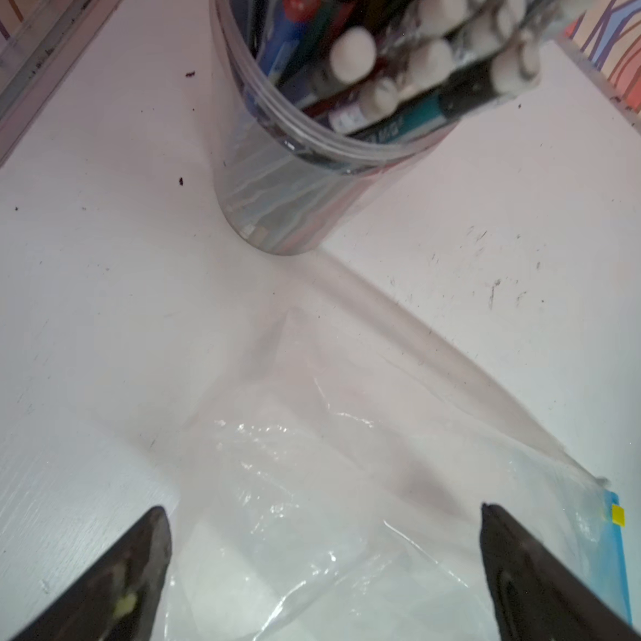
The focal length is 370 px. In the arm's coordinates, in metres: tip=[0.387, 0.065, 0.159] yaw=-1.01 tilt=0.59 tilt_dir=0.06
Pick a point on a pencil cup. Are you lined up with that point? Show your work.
Pencil cup: at (294, 192)
Where the gripper would land: (254, 416)
Error right in the image: about 0.004 m
Error up in the image: about 0.102 m
Image right, in the arm's axes = (cos(yaw), sin(yaw)) = (cos(-1.01), sin(-1.01)) = (0.532, -0.847)
Image up, in the arm's axes = (-sin(yaw), cos(yaw)) = (0.847, 0.532)
Move = error right * image right + error up * image up = 0.004 * (0.532, -0.847) + 0.102 * (0.847, 0.532) = (0.089, 0.051) m
Target = tip + move = (0.387, 0.065) + (0.089, 0.051) = (0.476, 0.116) m
Length of the move = sqrt(0.089^2 + 0.051^2) = 0.103 m
Lined up (within 0.02 m)? 0.103 >= 0.02, so no
